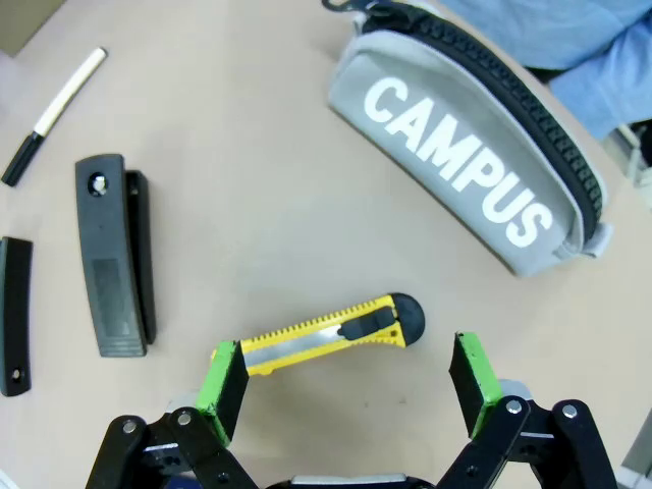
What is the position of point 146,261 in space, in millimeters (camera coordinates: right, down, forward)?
(-120, 6, 228)

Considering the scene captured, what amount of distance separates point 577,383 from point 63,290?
42.5cm

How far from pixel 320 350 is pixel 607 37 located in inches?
16.37

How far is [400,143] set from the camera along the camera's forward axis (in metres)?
0.243

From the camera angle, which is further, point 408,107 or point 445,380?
point 445,380

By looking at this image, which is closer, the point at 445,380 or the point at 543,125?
the point at 543,125

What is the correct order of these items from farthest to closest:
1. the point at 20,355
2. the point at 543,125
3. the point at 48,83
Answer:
the point at 48,83
the point at 20,355
the point at 543,125

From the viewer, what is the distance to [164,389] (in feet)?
0.749

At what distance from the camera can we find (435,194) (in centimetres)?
25.8

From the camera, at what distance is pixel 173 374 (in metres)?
0.230

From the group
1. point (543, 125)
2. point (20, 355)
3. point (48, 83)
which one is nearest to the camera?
point (543, 125)

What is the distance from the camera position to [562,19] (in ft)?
0.863

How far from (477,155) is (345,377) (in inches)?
6.67

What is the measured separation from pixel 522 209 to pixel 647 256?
0.712 ft

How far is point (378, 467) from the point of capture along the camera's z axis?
0.782 feet

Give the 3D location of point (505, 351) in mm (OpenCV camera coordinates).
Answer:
(138, 76, 256)

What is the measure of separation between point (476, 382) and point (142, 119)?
27.0cm

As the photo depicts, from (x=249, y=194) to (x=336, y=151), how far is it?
0.224 ft

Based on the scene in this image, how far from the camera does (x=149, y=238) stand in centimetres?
23.5

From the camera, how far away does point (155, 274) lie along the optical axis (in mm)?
235

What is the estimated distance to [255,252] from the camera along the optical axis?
24.4 centimetres

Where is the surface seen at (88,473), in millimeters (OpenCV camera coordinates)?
(-187, 173, 212)

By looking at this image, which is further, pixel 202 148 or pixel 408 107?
pixel 202 148
